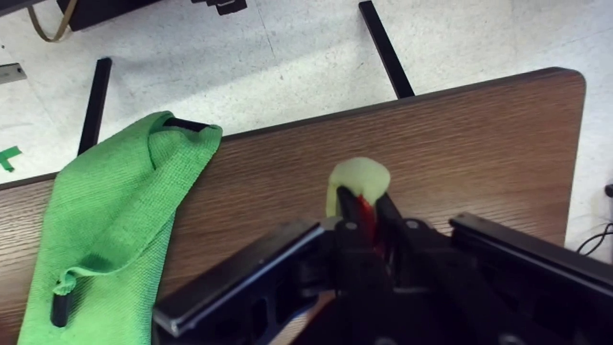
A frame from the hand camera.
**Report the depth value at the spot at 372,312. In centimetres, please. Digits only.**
7.9

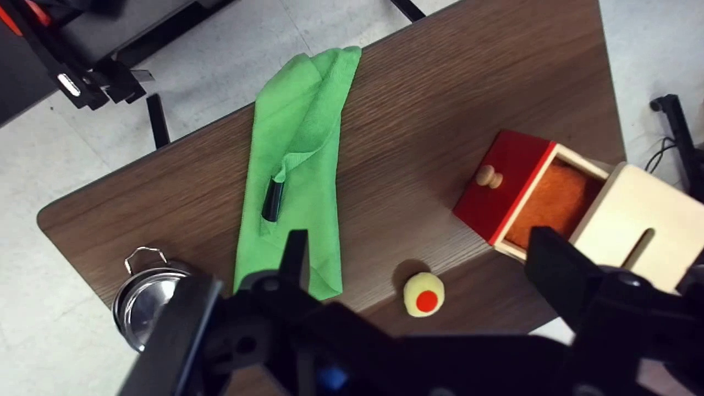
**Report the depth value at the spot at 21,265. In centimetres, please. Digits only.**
109.4

